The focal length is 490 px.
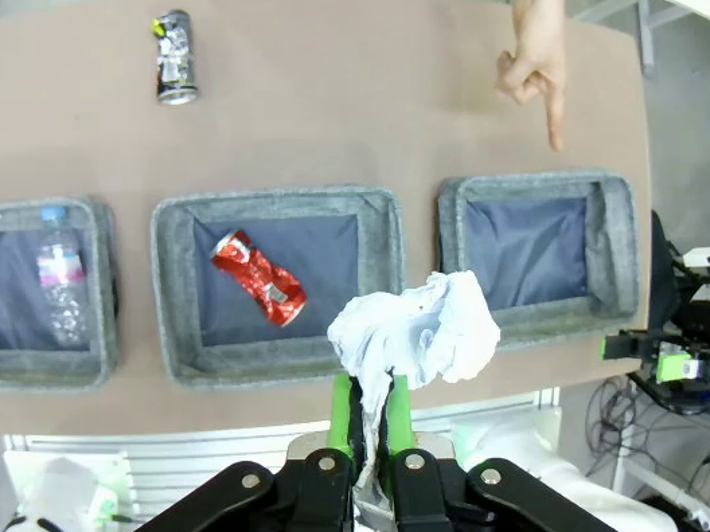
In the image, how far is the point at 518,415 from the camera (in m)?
0.873

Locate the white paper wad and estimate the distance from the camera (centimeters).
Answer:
[417,333], 14.1 centimeters

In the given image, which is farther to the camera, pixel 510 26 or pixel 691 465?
pixel 691 465

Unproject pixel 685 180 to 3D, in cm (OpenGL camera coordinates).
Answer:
(156.1, 41.3, -191.0)

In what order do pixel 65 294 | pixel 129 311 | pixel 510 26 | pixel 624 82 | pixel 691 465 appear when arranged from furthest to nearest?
pixel 691 465
pixel 624 82
pixel 510 26
pixel 129 311
pixel 65 294

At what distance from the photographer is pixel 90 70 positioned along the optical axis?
535 millimetres

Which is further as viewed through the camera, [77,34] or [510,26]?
[510,26]

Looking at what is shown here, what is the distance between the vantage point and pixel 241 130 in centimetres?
58.9

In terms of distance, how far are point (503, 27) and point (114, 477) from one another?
973mm

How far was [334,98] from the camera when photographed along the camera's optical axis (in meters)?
0.611

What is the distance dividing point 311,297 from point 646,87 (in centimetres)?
201.2

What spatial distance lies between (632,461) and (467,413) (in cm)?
167.1

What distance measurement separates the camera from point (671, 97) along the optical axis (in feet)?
6.121

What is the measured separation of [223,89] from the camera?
57.9cm

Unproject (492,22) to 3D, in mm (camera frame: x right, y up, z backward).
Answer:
(208, 367, -649)

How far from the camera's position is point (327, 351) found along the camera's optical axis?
2.078 ft

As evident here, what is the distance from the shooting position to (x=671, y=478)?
2.047 meters

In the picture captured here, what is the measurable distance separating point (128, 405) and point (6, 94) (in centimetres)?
46.1
